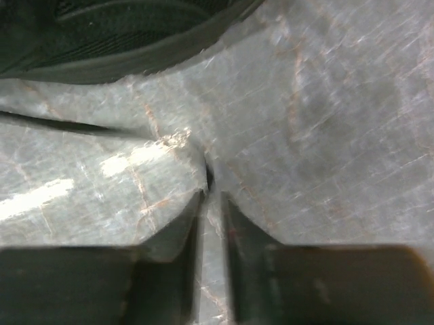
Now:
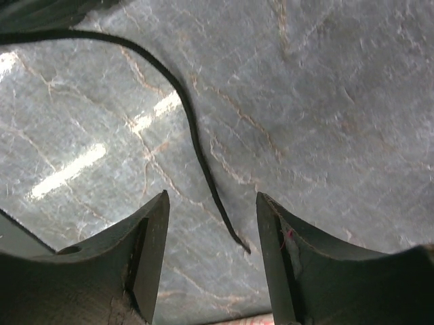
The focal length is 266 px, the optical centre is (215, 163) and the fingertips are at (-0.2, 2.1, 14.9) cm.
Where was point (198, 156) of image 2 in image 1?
[194, 218]
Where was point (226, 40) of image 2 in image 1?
[241, 121]
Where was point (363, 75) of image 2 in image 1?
[351, 170]
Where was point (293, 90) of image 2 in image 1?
[292, 172]
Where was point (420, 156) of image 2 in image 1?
[394, 243]
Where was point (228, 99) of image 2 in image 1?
[234, 170]
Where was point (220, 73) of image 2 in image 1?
[231, 147]
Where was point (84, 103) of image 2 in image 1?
[95, 150]
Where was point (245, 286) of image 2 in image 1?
out of view
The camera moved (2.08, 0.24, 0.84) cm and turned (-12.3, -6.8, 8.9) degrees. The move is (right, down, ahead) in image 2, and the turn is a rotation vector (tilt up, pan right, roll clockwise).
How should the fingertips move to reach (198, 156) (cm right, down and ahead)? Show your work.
Match in image 1: (194, 218)
Lens distortion: small
Corrected for the turn = (194, 218) rotated by (12.3, 6.8, -8.9) degrees = (230, 160)
Disparity in x = 230 - 198 = 32 px
Pixels from centre = 230 - 215 = 15 px
Depth = (focal length * move right - pixels from centre * move ahead) / disparity = (266 * 2.08 - 15 * 0.84) / 32 = (553.28 - 12.6) / 32 = 540.68 / 32 = 16.9 cm
Right of the camera = (x - centre x) * depth / focal length = (198 - 215) * 16.9 / 266 = -1.1 cm
Down from the camera = (y - centre y) * depth / focal length = (156 - 163) * 16.9 / 266 = -0.4 cm
Offset = (right, down, depth) - fingertips = (-1.1, -0.4, 16.9) - (-0.2, 2.1, 14.9) = (-0.9, -2.5, 2.0) cm
Between the fingers? no
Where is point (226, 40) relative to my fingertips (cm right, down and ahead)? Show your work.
Match in image 1: (241, 121)
Lens distortion: small
Corrected for the turn = (241, 121) rotated by (12.3, 6.8, -8.9) degrees = (264, 52)
Disparity in x = 264 - 226 = 38 px
Pixels from centre = 264 - 215 = 49 px
Depth = (focal length * move right - pixels from centre * move ahead) / disparity = (266 * 2.08 - 49 * 0.84) / 38 = (553.28 - 41.16) / 38 = 512.12 / 38 = 13.5 cm
Right of the camera = (x - centre x) * depth / focal length = (226 - 215) * 13.5 / 266 = 0.6 cm
Down from the camera = (y - centre y) * depth / focal length = (40 - 163) * 13.5 / 266 = -6.2 cm
Offset = (right, down, depth) - fingertips = (0.6, -6.2, 13.5) - (-0.2, 2.1, 14.9) = (0.8, -8.3, -1.4) cm
Between the fingers? no
